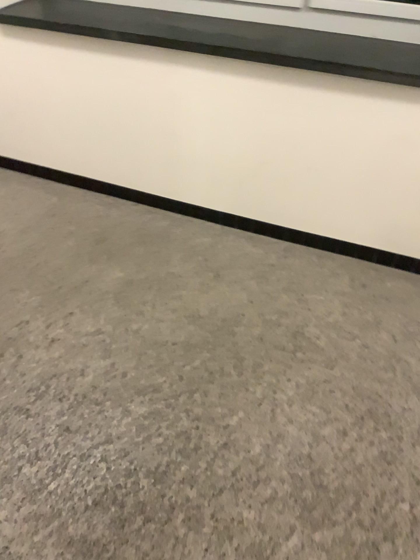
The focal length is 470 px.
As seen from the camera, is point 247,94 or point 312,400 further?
point 247,94

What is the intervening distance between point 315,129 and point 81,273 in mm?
1399

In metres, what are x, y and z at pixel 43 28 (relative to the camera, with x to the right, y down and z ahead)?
(-0.88, -1.31, 2.49)

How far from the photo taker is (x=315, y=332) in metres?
2.21

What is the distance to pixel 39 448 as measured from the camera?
1.77 meters

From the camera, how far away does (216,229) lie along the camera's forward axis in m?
2.79

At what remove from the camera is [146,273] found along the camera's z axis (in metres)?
2.51

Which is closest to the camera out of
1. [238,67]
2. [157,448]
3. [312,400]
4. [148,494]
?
[148,494]

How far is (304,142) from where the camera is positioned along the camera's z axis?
2.25 meters

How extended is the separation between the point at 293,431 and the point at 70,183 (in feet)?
7.15

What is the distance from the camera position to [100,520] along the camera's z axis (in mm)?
1579

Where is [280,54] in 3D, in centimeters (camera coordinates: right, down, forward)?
(33, -101, 214)

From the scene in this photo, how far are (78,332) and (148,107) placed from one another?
3.99ft

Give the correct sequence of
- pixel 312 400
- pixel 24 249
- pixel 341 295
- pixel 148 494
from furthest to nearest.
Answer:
pixel 24 249 > pixel 341 295 > pixel 312 400 > pixel 148 494

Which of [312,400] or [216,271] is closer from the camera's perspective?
[312,400]

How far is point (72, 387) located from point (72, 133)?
61.2 inches

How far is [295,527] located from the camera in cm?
157

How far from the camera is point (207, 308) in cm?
232

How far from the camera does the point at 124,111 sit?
2.53m

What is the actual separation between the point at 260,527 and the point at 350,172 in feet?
5.22

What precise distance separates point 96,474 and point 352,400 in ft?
3.46

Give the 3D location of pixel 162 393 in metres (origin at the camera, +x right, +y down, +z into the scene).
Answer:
(-0.20, 0.50, 1.95)

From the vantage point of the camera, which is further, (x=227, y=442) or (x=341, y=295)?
(x=341, y=295)
